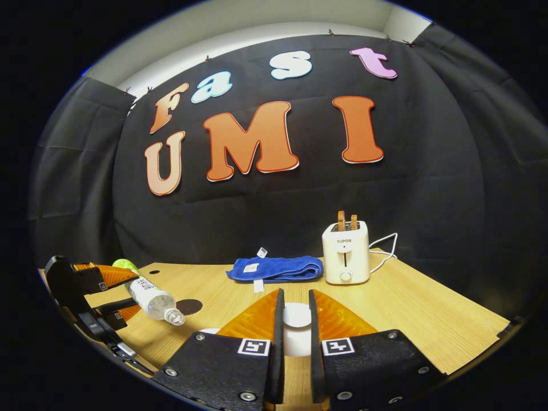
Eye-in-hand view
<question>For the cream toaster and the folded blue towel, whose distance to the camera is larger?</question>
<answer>the folded blue towel</answer>
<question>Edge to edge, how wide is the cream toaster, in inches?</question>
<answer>~4.3in</answer>
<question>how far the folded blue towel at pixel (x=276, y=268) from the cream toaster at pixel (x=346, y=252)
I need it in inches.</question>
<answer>~9.0in</answer>
